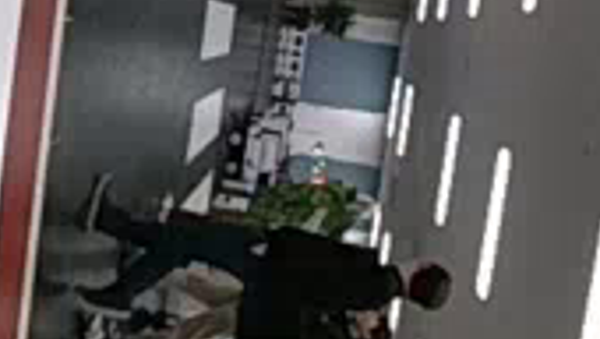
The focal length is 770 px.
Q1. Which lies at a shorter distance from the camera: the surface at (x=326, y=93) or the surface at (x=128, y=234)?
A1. The surface at (x=128, y=234)

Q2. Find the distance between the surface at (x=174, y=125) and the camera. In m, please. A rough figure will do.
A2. Approx. 6.0 m

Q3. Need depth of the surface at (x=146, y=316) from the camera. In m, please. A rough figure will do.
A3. Approx. 6.0 m

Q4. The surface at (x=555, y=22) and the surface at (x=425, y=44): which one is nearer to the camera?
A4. The surface at (x=555, y=22)

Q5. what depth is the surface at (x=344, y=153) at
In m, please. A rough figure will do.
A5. Approx. 9.3 m

